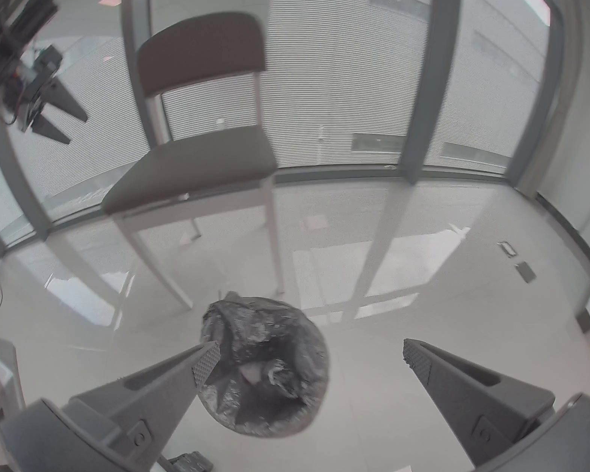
Prompt: By what amount is the spot at [297, 174] deeper than the spot at [265, 275]? Roughly is fine.
Response: Around 17 inches

Prompt: depth from camera for the spot at [315, 209]
Roughly is fine.
Response: Around 38 inches

Prompt: What's the range from the camera to the spot at [226, 272]? Roughly is fine.
Response: Around 28 inches

